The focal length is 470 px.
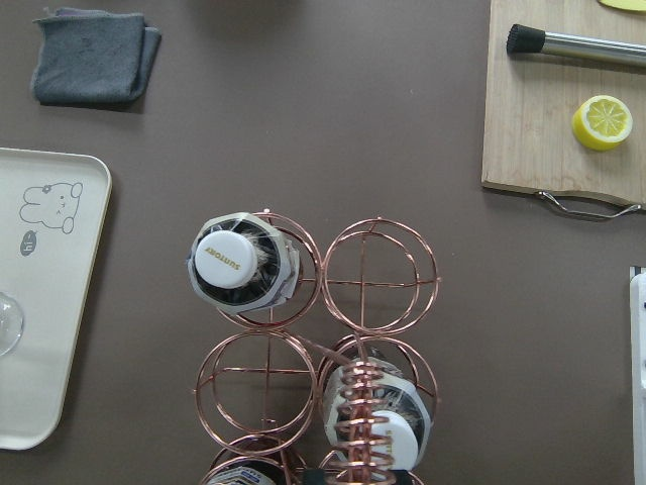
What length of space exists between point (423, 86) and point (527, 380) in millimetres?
350

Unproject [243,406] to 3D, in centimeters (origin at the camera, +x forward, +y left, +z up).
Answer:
(46.6, 7.9, -16.0)

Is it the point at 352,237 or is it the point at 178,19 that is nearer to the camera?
the point at 352,237

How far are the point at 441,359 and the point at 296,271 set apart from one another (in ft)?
0.728

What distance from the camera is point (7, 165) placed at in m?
0.530

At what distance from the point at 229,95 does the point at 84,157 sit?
0.178m

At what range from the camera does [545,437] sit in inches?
18.19

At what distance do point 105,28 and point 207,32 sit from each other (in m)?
0.122

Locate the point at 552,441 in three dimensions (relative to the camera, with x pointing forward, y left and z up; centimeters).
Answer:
(46.1, -22.5, -19.3)

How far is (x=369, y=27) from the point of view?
58.5cm

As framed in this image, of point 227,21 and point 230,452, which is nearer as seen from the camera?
point 230,452

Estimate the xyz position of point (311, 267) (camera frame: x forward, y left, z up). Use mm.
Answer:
(503, 13, -24)

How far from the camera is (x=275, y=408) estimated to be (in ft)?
1.529

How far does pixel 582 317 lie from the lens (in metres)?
0.493

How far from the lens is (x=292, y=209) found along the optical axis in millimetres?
521

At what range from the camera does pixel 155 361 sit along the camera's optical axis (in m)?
0.476

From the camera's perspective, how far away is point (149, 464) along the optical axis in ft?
1.480

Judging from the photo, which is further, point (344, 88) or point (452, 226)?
point (344, 88)

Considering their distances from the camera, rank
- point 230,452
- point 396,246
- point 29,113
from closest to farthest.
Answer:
1. point 230,452
2. point 396,246
3. point 29,113

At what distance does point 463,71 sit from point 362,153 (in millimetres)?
166

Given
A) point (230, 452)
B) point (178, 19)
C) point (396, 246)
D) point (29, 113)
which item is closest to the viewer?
point (230, 452)

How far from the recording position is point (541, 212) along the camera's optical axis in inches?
20.62

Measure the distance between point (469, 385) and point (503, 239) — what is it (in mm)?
160
